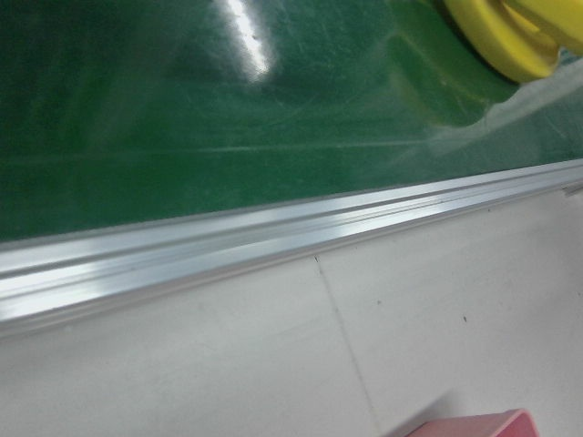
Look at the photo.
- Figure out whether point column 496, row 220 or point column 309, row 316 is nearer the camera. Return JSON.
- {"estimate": "point column 309, row 316"}
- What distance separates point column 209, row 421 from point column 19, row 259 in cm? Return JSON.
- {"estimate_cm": 25.0}
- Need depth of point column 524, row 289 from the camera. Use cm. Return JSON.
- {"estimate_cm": 68.2}
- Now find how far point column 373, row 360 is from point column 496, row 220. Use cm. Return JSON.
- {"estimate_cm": 40.0}
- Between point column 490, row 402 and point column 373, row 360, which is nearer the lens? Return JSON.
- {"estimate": "point column 373, row 360"}
